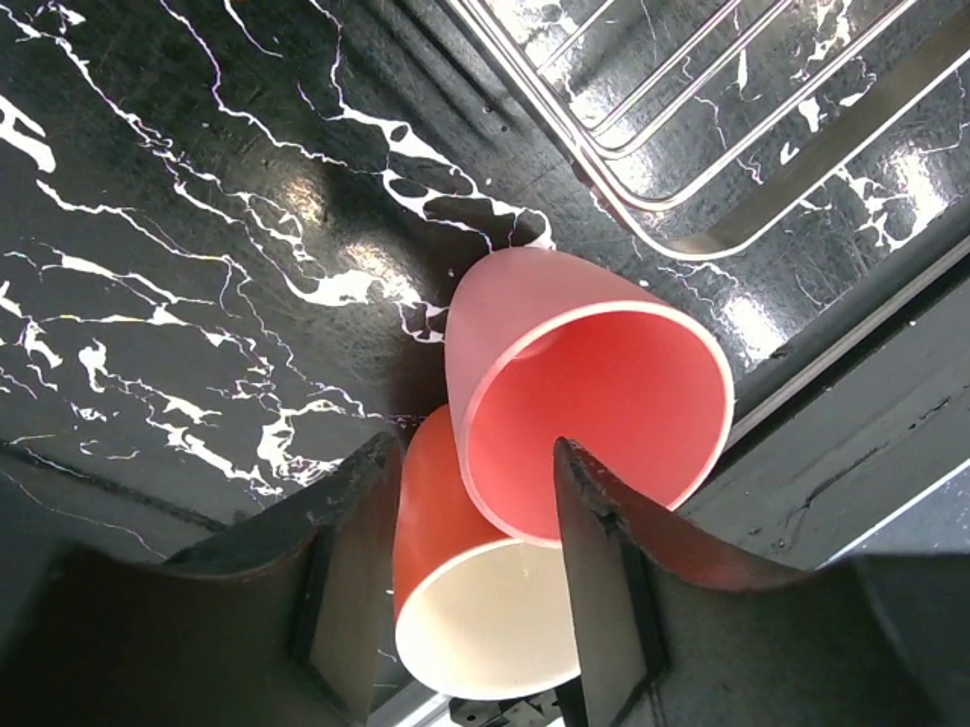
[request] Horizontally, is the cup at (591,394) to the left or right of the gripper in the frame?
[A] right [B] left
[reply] A
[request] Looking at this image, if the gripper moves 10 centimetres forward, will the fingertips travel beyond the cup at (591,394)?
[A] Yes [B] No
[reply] A
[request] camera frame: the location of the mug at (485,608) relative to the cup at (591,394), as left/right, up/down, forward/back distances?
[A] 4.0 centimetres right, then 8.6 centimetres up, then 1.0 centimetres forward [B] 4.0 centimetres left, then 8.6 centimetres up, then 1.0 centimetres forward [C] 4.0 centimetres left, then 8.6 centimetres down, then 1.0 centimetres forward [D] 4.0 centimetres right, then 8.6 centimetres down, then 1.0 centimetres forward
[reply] C
